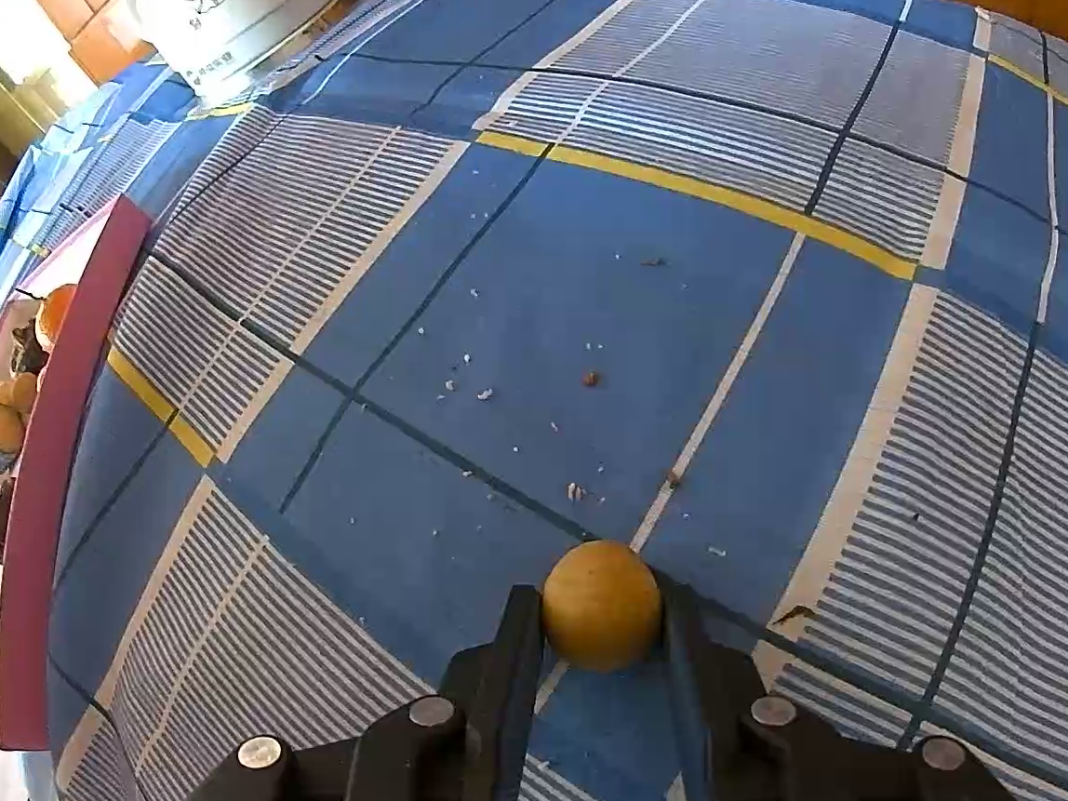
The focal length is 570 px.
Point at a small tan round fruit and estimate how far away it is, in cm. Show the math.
Location: (599, 595)
Endpoints: (601, 540), (601, 671)
Apparent size = 671 − 540 = 131 px
Actual size ≈ 2.7 cm
Distance from the camera = focal length × actual size ÷ apparent size = 570 × 2.7 ÷ 131 = 11.7 cm
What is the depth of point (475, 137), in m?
0.197
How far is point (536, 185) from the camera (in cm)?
18.1
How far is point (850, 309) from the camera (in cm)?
14.2
